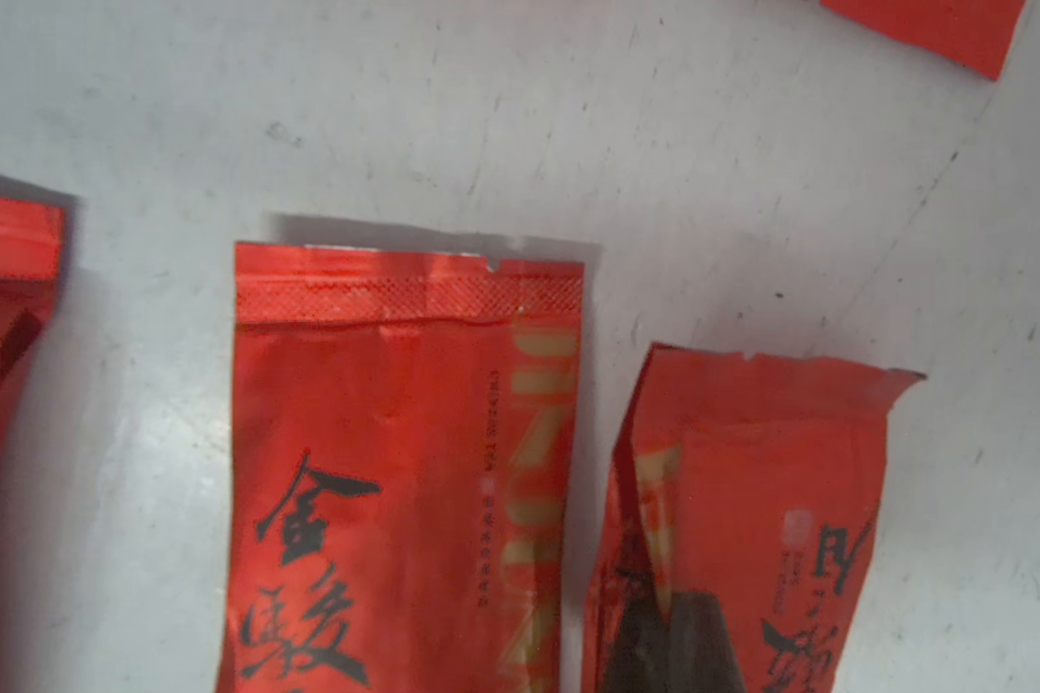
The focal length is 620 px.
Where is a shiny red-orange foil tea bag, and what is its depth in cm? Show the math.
Location: (405, 358)
Endpoints: (233, 518), (561, 538)
Apparent size = √((561 - 233)² + (538 - 518)²) = 329 px
Physical size ≈ 5.1 cm
Depth = focal length · physical size / apparent size = 620 · 5.1 / 329 = 9.6 cm
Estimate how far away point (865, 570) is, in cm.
10.3
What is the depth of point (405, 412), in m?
0.098
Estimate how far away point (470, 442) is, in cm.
10.1
